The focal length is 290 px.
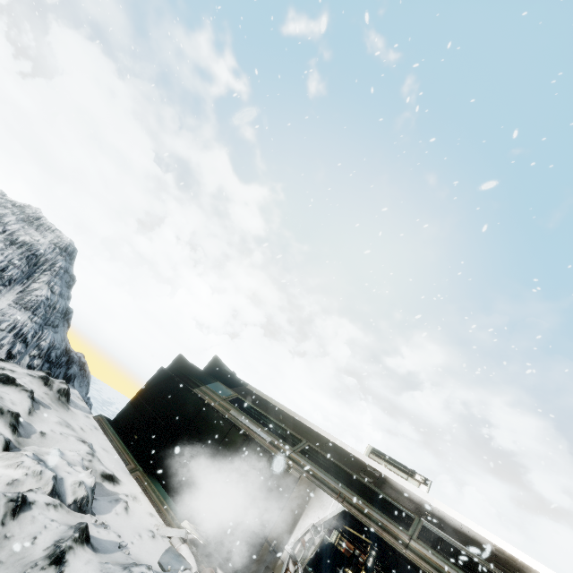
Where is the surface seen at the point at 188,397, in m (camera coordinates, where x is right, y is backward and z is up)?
(-3.80, -11.12, -4.33)

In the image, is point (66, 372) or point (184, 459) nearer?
point (184, 459)

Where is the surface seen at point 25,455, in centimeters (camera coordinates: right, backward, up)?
(-509, -559, -329)

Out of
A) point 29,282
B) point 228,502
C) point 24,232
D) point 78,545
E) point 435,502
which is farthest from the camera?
point 24,232

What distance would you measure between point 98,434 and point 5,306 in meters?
6.02

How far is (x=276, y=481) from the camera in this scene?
26.8 ft

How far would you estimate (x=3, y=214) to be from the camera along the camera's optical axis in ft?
41.6

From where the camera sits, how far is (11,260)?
11453mm

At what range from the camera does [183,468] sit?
361 inches

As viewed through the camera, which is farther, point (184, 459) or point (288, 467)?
point (184, 459)

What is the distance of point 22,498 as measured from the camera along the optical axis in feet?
15.3

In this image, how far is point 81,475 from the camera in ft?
20.4

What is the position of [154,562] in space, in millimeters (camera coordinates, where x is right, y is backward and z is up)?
(-2739, -5941, -5728)

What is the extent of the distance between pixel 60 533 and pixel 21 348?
344 inches

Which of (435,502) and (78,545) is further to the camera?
(435,502)

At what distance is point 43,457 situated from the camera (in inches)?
246

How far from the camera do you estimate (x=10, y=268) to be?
1133 cm

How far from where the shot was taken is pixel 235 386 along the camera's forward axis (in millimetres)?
13812

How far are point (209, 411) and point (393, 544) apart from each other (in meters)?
6.60

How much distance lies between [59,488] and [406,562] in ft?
44.3

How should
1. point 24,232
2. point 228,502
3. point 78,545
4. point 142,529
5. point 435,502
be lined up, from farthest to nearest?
point 24,232
point 435,502
point 228,502
point 142,529
point 78,545

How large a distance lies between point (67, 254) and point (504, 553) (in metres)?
19.3

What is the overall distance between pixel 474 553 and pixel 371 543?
669 cm
